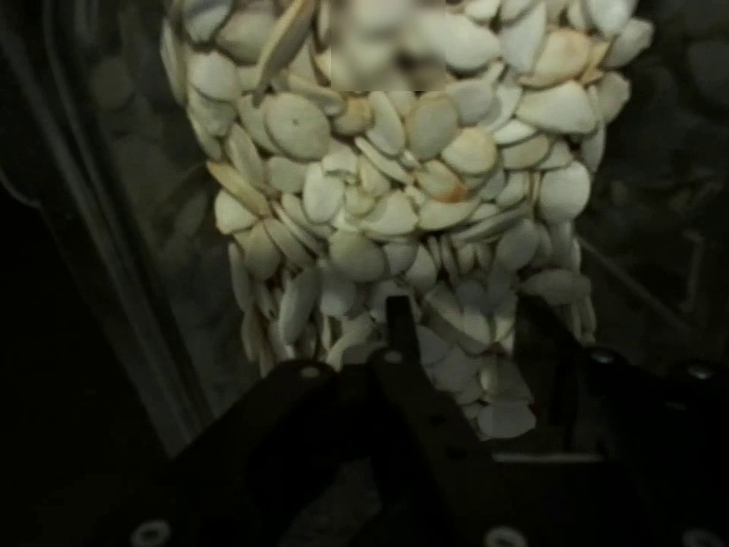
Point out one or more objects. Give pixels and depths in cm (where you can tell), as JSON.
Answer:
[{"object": "pale seeds", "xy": [396, 191], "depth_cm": 13.7}, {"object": "clear container", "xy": [127, 304]}]

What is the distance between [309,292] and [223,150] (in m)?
0.042

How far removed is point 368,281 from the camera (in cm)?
14.8

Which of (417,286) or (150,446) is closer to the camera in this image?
(417,286)

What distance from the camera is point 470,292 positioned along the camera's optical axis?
15.2 centimetres

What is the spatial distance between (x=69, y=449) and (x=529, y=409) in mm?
169

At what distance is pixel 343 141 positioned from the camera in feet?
0.435

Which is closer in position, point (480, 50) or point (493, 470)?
point (493, 470)

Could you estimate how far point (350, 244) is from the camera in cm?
14.2

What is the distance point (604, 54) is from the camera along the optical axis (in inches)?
4.92

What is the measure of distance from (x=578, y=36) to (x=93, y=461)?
0.711ft

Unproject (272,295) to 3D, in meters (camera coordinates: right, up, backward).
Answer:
(-0.025, -0.006, -0.153)

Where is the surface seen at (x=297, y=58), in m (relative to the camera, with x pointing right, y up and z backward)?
(-0.015, 0.047, -0.121)

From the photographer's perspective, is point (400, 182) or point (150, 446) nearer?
point (400, 182)

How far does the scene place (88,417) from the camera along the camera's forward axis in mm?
204

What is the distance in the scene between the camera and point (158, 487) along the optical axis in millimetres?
87

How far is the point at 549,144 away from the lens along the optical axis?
13.3cm
